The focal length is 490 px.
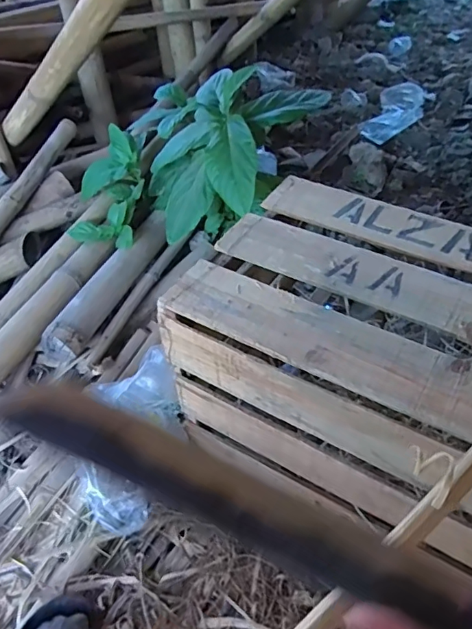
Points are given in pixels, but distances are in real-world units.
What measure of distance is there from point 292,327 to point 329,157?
105.1 cm

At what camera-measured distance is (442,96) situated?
1.780 m

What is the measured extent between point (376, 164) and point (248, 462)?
1.047m

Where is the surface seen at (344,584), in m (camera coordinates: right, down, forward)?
(0.053, 0.131, 0.238)

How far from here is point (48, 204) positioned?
1.213 meters

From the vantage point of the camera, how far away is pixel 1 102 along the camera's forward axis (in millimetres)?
1299

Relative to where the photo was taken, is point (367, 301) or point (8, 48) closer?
point (367, 301)

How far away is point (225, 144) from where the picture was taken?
1002 millimetres

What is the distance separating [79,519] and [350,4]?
241.9 centimetres

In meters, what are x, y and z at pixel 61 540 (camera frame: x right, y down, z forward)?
(-0.272, 0.353, 0.765)

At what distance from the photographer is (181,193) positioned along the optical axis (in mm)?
1077

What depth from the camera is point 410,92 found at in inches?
70.29

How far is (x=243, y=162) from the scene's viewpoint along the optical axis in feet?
3.210

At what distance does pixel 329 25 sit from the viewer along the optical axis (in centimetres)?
231.6

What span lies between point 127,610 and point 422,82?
195.9 centimetres

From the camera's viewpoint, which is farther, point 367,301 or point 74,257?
point 74,257

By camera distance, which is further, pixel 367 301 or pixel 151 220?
pixel 151 220

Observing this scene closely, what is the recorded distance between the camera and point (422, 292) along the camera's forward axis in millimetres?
592

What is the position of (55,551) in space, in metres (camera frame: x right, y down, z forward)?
(-0.270, 0.357, 0.737)

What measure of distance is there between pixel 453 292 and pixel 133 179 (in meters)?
0.885

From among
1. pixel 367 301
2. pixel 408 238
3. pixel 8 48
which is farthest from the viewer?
pixel 8 48

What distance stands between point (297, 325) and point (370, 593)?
356 mm

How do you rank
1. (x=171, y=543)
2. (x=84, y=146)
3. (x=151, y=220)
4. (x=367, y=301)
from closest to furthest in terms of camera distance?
(x=367, y=301) < (x=171, y=543) < (x=151, y=220) < (x=84, y=146)
